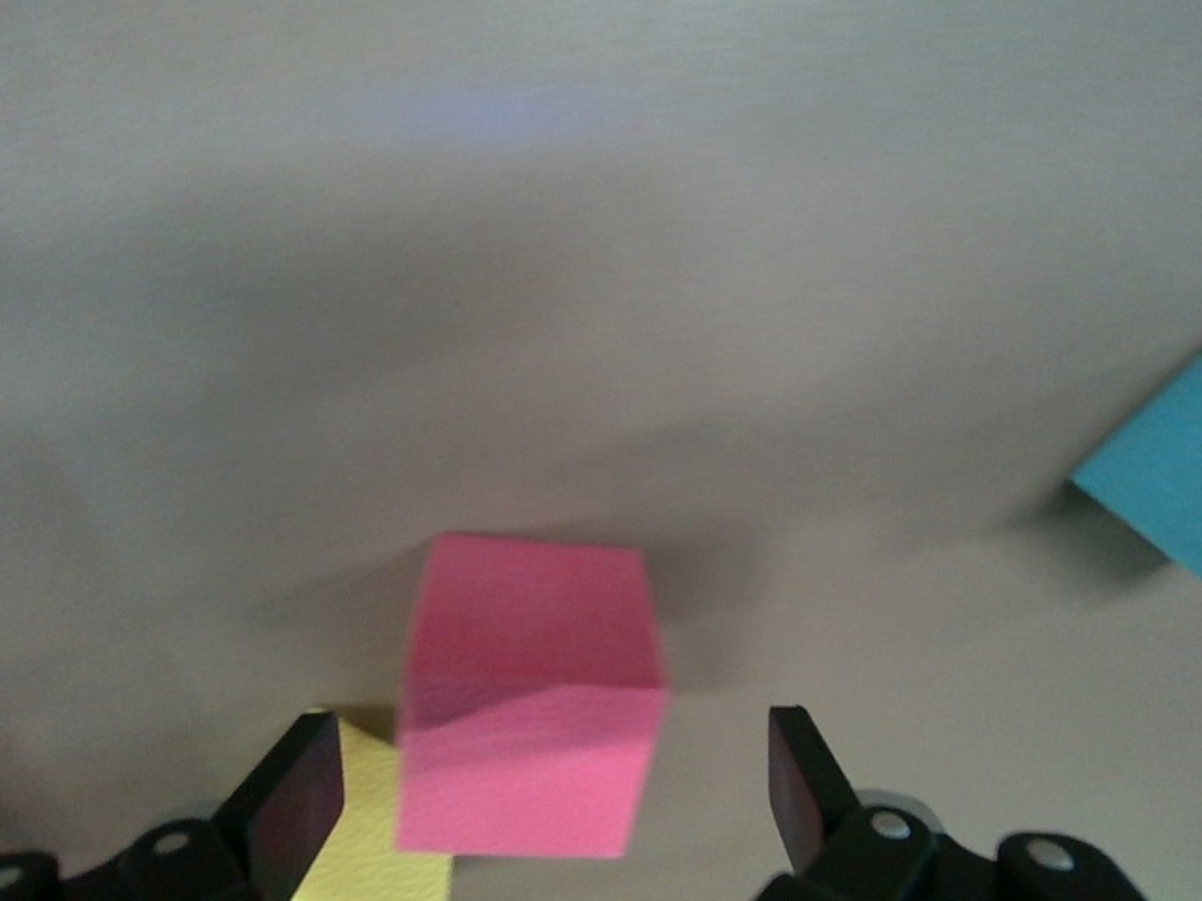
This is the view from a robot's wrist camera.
(1) Scanning the photo bottom row first and moving up, which gets encountered later, the pink block at pixel (536, 686) or the yellow block at pixel (357, 864)?
Solution: the pink block
(2) To find the yellow block at pixel (357, 864) in a copy of this photo rotated 180 degrees, should you look on the right or left?
Solution: right
